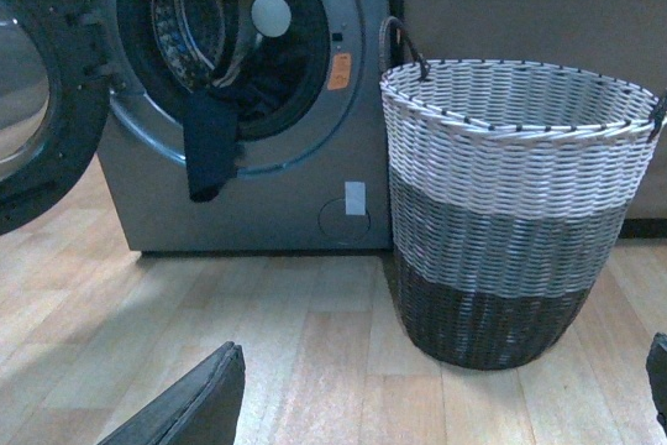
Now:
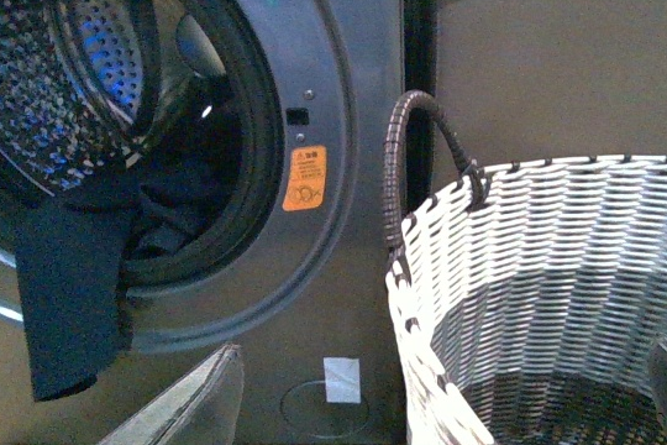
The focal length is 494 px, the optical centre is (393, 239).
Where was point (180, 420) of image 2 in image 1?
on the gripper
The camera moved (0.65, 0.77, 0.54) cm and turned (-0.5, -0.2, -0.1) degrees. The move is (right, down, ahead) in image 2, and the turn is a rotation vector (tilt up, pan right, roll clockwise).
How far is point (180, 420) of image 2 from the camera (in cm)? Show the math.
Match in image 1: it moves with the camera, so can't triangulate
Depth ≈ 7.6 cm
